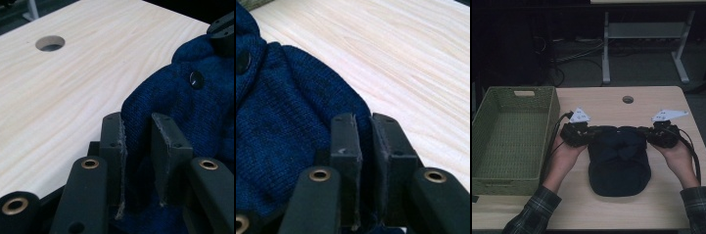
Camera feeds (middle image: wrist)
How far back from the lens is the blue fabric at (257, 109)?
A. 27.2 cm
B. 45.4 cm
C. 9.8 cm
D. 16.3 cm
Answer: C. 9.8 cm
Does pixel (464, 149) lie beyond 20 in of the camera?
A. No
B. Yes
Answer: A. No
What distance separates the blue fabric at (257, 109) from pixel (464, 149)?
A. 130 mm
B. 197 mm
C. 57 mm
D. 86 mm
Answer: B. 197 mm
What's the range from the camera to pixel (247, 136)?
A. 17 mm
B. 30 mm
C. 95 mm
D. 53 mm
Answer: C. 95 mm
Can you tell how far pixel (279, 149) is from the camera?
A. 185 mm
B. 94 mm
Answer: B. 94 mm
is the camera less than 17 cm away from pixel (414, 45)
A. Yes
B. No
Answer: B. No
